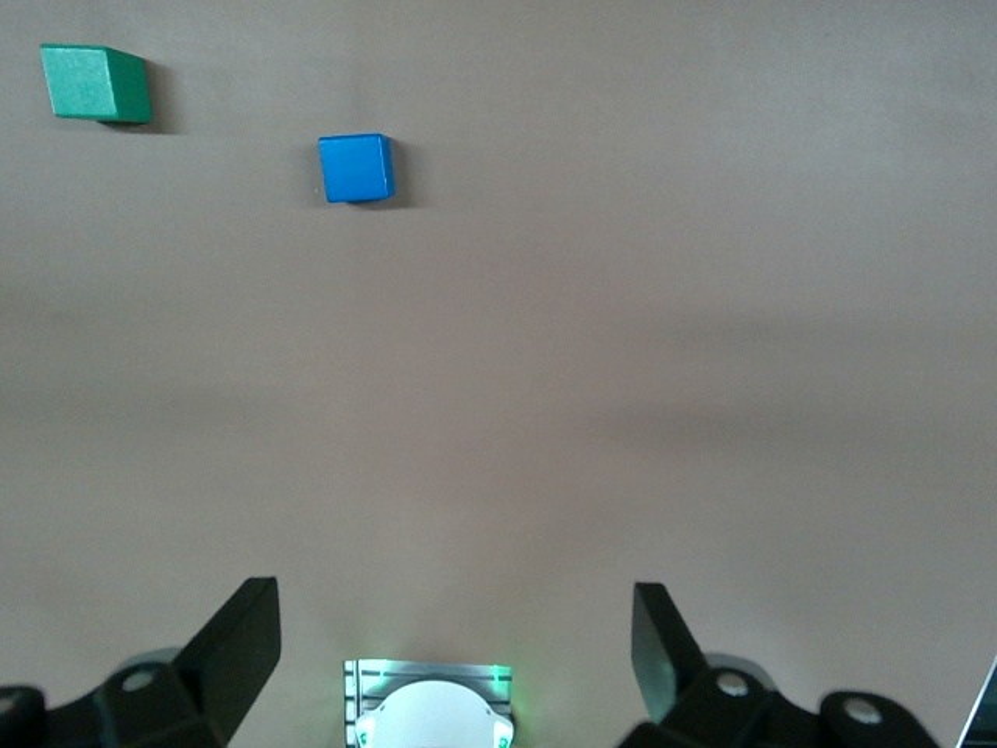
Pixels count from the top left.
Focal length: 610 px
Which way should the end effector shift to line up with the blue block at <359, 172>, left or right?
left
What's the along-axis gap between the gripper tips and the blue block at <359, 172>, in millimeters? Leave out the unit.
340
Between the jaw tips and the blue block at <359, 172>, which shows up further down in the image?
the jaw tips
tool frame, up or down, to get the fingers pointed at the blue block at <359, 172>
up
